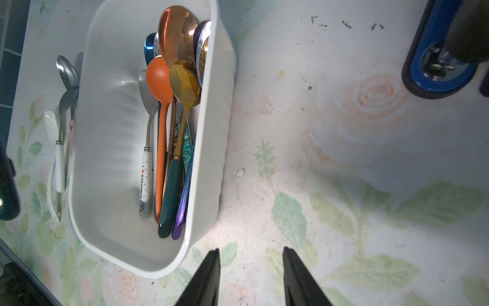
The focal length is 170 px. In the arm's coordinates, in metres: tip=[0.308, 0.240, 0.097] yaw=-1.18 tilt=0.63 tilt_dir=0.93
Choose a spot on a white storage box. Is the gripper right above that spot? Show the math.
White storage box: at (111, 228)
Spot straight below the gripper: (275, 216)
Offset right in the picture ~ -0.172 m
Offset up in the picture ~ -0.018 m
Picture right, in the arm's axes = (cos(yaw), sin(yaw)) = (cos(-1.18), sin(-1.18)) = (0.381, -0.925)
Picture up, in the arm's axes = (-sin(yaw), cos(yaw)) = (0.925, 0.381)
Move = offset right * picture right + offset up * picture up = -0.172 * (0.381, -0.925) + (-0.018) * (0.925, 0.381) = (-0.082, 0.152) m
New position = tip + move = (0.308, 0.240) + (-0.082, 0.152) = (0.226, 0.392) m
Distance to move = sqrt((-0.082)**2 + 0.152**2) = 0.173 m
Lined up (within 0.02 m)? 0.173 >= 0.02, so no
